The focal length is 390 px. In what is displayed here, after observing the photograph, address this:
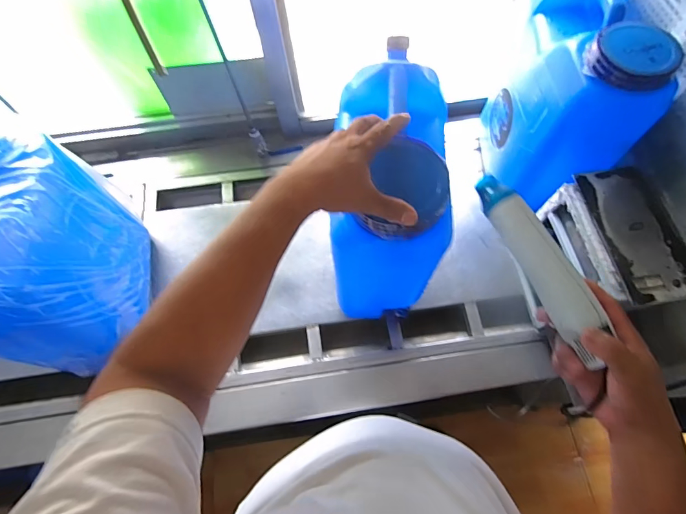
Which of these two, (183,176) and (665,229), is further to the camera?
(183,176)

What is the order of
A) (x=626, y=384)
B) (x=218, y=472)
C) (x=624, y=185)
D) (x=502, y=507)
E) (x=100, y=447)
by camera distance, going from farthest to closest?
1. (x=218, y=472)
2. (x=624, y=185)
3. (x=502, y=507)
4. (x=626, y=384)
5. (x=100, y=447)

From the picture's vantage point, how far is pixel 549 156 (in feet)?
2.273

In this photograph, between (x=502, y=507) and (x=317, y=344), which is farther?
(x=317, y=344)

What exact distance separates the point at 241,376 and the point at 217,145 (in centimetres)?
62.1

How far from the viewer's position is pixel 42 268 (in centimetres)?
54.7

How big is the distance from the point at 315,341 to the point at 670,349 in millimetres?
655

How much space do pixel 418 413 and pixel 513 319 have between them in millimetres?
810

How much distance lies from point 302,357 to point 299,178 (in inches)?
21.98

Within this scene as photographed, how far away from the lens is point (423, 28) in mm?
1422

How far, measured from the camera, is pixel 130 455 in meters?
0.239

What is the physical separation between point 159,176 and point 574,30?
3.168 feet

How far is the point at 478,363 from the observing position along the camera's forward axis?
0.823 m

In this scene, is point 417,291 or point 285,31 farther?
point 285,31

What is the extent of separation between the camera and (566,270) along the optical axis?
1.210ft

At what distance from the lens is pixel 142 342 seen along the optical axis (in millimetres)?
307

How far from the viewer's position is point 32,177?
0.573 metres

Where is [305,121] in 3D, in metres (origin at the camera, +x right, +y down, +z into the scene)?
(-0.096, -0.353, 1.016)

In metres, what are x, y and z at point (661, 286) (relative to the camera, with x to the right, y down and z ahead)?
(0.492, 0.046, 0.583)

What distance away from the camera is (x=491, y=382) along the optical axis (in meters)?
0.826

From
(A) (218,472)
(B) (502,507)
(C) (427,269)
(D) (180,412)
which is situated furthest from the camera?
(A) (218,472)

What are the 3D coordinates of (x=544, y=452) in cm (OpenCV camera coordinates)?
(69.4, 67.3, 130.3)

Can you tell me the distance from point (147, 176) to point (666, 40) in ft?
3.548
